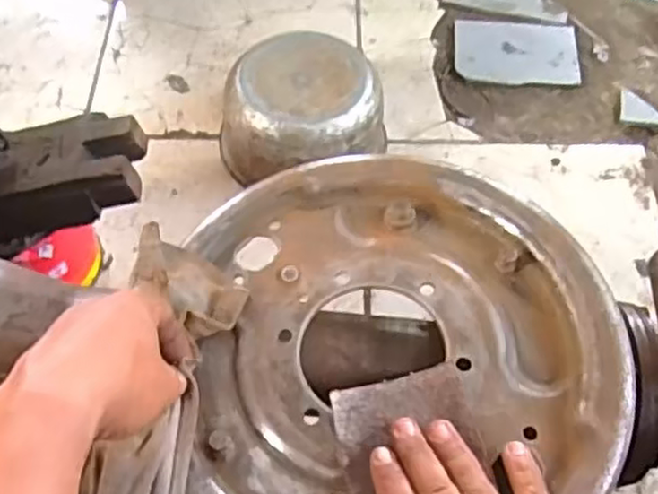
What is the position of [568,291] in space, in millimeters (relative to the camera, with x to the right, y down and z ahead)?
(151, 28, 450)

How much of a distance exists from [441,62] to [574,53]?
203 millimetres

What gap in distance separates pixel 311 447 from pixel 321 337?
8.1cm

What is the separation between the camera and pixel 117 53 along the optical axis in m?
1.099

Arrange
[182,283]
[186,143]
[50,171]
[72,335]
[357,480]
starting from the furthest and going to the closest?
[186,143] > [50,171] > [182,283] > [357,480] > [72,335]

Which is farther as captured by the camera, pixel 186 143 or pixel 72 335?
pixel 186 143

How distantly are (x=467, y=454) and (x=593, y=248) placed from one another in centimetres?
59.1

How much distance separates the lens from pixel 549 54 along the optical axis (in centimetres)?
110.2

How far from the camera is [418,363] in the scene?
1.576ft

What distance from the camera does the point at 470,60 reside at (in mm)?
1101

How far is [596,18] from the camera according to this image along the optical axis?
116.1 cm

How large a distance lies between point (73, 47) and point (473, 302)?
888 mm

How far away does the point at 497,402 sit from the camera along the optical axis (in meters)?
0.428

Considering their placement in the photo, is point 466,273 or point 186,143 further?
point 186,143

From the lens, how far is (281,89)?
90.6 cm

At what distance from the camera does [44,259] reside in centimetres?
77.5

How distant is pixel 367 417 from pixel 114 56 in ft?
2.821

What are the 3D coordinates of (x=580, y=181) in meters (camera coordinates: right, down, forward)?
(0.342, -0.089, 0.975)

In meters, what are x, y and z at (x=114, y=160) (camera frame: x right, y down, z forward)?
(-0.209, -0.084, 0.684)

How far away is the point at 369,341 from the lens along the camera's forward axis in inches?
18.86

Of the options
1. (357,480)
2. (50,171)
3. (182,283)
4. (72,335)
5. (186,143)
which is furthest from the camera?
(186,143)

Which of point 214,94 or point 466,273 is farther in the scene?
point 214,94

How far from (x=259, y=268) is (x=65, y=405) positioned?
0.207 m
